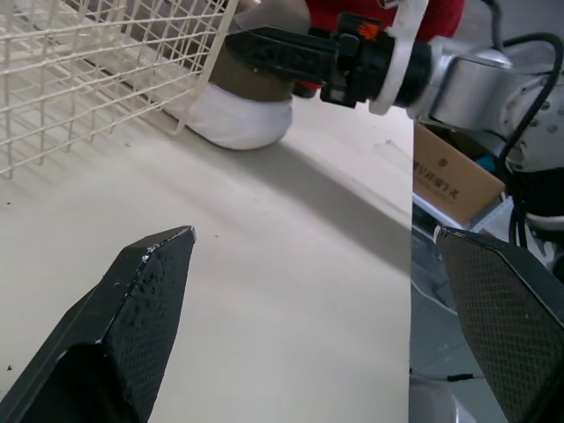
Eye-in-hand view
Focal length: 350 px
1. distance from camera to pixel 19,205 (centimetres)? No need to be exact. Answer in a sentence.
Measured from the camera, pixel 19,205 is 14 cm away.
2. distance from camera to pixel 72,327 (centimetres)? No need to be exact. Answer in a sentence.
Measured from the camera, pixel 72,327 is 6 cm away.
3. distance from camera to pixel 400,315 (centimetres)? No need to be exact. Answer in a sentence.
Measured from the camera, pixel 400,315 is 21 cm away.
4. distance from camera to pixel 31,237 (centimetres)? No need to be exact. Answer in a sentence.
Measured from the camera, pixel 31,237 is 13 cm away.
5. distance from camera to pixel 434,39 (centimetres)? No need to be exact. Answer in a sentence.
Measured from the camera, pixel 434,39 is 23 cm away.
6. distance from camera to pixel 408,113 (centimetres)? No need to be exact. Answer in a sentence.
Measured from the camera, pixel 408,113 is 25 cm away.
